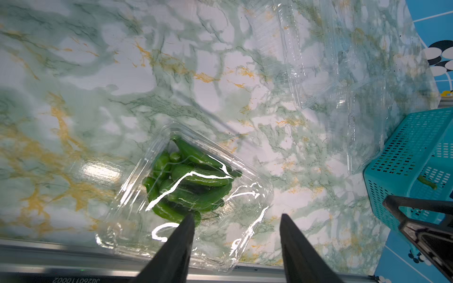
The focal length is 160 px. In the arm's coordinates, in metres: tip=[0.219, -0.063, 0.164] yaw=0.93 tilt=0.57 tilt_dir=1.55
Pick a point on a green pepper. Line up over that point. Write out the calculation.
Green pepper: pixel (181, 169)
Where the gripper would land: (189, 160)
Error right in the picture: about -0.010 m
Error up in the picture: about -0.007 m
Picture right, in the arm's axes = (cos(yaw), sin(yaw)) = (cos(0.93), sin(0.93)) = (0.598, 0.802)
Picture up, in the arm's axes = (-sin(yaw), cos(yaw)) = (-0.802, 0.598)
Move = error right * picture right + error up * picture up = -0.010 * (0.598, 0.802) + (-0.007) * (-0.802, 0.598) = (0.000, -0.012) m
Target = tip + move = (0.219, -0.063) + (0.000, -0.012) = (0.219, -0.075) m
Length of the move = sqrt(0.000^2 + (-0.012)^2) = 0.012 m
Lined up before the move (within 0.02 m)? 0.012 < 0.02, so yes
